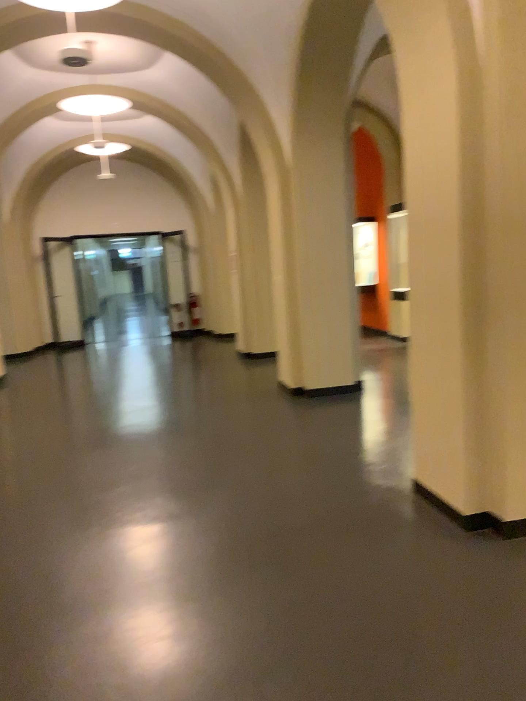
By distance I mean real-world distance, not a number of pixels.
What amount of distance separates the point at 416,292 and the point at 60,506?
2.52m

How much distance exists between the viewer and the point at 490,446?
2.76 meters

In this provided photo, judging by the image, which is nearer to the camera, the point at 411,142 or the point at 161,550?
the point at 161,550

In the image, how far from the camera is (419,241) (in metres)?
3.27

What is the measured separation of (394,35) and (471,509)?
8.00 feet

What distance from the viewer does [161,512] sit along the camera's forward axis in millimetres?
3438

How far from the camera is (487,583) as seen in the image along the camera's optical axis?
248cm

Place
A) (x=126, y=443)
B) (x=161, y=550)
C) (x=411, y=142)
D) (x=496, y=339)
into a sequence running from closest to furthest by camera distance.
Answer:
(x=496, y=339)
(x=161, y=550)
(x=411, y=142)
(x=126, y=443)

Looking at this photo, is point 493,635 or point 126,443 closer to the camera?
point 493,635

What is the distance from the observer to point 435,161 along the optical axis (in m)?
2.99

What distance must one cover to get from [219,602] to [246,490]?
1.21m

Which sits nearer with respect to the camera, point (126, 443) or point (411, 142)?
point (411, 142)

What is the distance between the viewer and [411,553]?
9.14ft

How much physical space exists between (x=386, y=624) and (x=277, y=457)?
80.4 inches

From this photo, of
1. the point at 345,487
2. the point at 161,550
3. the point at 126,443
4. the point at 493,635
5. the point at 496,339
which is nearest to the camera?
the point at 493,635

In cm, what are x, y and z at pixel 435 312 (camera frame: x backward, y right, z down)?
(-312, 93, -16)

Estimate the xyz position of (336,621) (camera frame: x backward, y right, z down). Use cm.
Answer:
(-231, 30, 110)

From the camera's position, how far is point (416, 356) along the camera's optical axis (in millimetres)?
3445

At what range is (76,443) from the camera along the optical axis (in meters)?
4.84

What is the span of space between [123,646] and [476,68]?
292 cm

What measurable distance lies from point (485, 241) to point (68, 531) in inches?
105

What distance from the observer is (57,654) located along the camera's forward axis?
2227mm

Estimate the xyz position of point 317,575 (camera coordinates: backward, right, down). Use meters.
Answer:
(-2.65, 0.25, 1.06)
